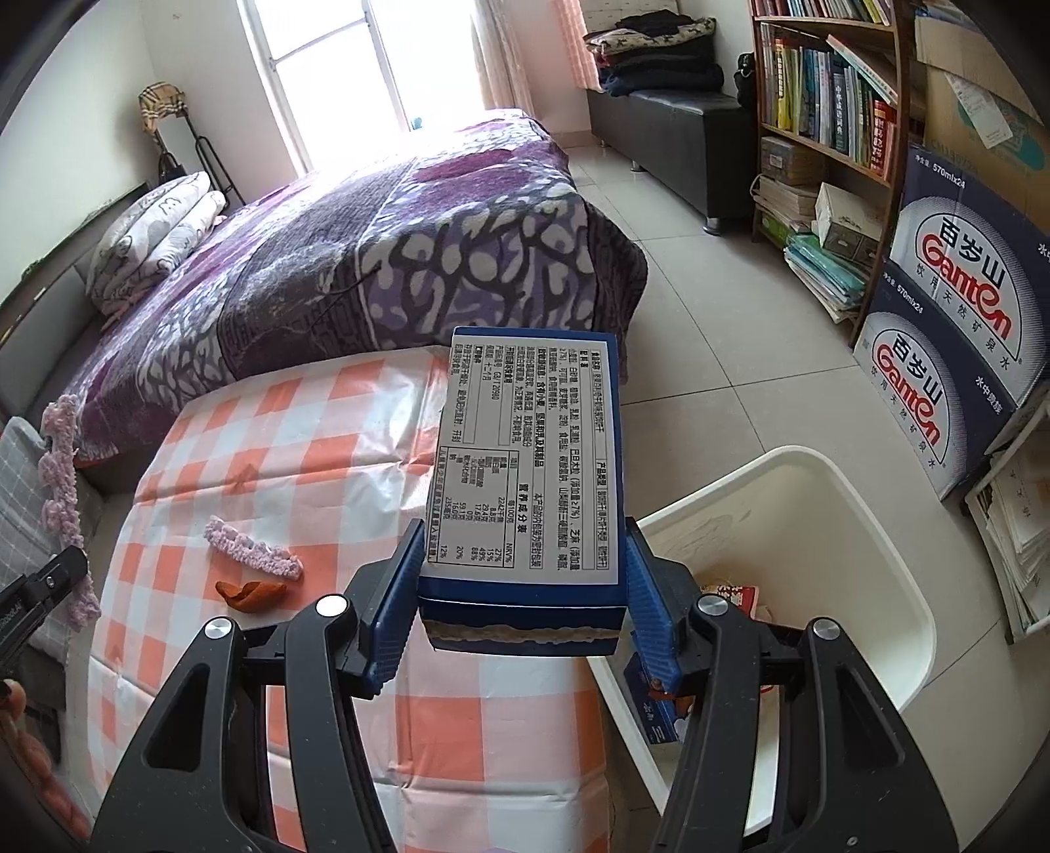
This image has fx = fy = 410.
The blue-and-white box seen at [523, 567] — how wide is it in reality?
Roughly 5.4 centimeters

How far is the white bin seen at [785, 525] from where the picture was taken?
Roughly 30.3 centimeters

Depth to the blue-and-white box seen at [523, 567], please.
Roughly 10.1 centimeters

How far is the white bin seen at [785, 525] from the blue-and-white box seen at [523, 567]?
Roughly 31.4 centimeters

